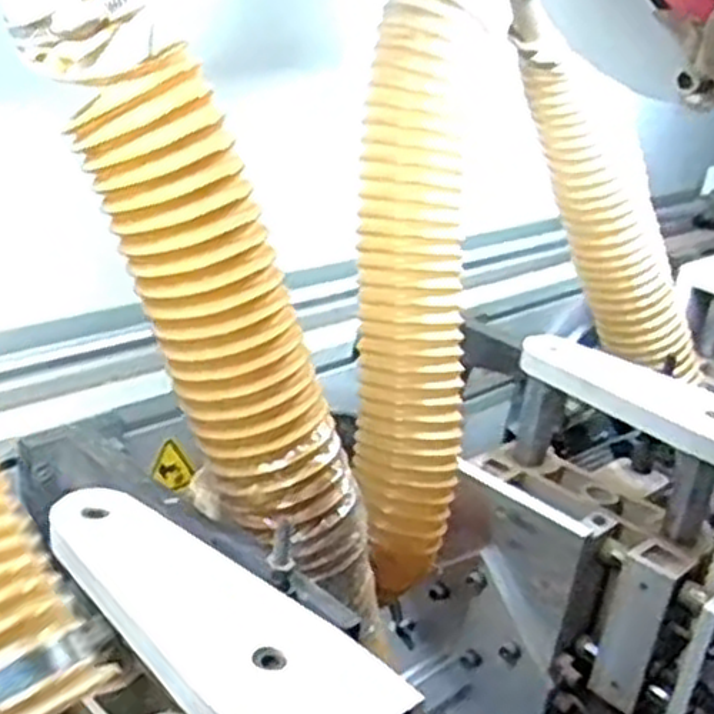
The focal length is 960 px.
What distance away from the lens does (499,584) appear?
832mm

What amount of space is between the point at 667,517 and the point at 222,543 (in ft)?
1.333

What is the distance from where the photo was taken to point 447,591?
861mm

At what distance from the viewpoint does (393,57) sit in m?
0.697

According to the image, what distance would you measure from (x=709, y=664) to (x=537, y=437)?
24.1 cm

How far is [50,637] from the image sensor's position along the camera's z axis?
0.395 metres

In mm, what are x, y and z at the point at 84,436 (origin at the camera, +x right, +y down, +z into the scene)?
(-197, 57, 682)

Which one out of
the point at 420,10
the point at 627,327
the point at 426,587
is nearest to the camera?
the point at 420,10

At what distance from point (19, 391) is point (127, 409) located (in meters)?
0.091

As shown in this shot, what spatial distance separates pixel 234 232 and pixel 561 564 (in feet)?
1.376

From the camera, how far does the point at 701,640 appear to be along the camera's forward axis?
751mm

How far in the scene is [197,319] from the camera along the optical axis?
553mm

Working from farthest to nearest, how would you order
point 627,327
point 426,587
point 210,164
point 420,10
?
point 627,327 → point 426,587 → point 420,10 → point 210,164

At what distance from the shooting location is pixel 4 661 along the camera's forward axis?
0.382 meters

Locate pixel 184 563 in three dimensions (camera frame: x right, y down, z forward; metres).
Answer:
(-0.091, 0.109, 0.497)

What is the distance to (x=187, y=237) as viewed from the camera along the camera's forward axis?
1.784 feet

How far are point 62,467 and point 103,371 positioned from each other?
104 millimetres

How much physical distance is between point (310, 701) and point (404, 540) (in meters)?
0.316

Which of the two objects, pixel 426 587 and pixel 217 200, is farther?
pixel 426 587

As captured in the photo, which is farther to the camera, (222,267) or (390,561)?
(390,561)

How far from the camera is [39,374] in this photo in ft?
2.440

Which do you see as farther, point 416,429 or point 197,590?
point 416,429

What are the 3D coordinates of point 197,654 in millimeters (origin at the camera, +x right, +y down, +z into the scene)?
(-73, 137, 432)
